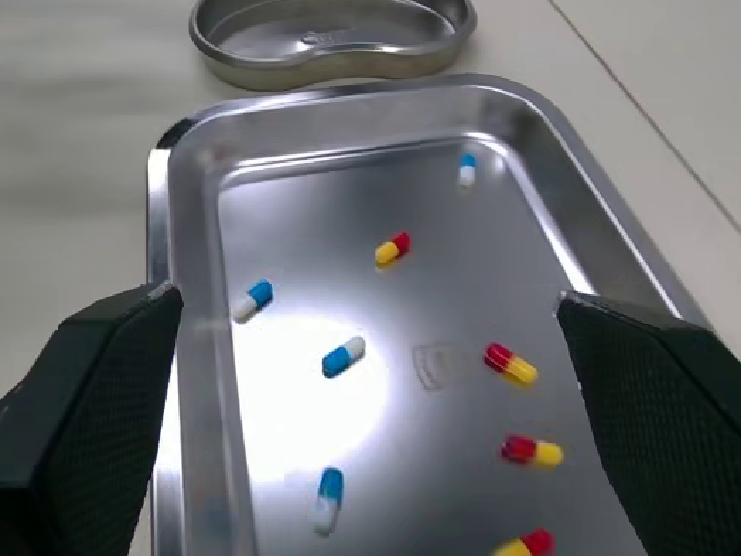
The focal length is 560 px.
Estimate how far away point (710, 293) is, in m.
0.25
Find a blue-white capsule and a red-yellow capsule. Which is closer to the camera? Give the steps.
Blue-white capsule: at (259, 296), depth ≈ 24.1 cm
Red-yellow capsule: at (525, 551), depth ≈ 18.3 cm
Depths: 18.3 < 24.1
Answer: red-yellow capsule
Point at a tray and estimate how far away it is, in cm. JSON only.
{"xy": [283, 187], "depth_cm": 28.2}
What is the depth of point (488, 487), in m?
0.20
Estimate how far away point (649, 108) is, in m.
0.32
